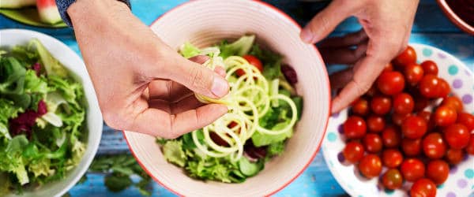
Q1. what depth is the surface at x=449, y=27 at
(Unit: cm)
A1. around 92.2 cm

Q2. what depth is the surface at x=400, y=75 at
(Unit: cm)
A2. around 87.1 cm

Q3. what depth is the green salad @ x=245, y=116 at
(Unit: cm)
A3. around 81.3 cm

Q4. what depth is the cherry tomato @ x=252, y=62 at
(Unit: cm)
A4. around 83.5 cm

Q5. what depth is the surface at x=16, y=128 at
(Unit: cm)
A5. around 82.0 cm

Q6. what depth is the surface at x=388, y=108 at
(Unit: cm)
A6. around 88.1 cm

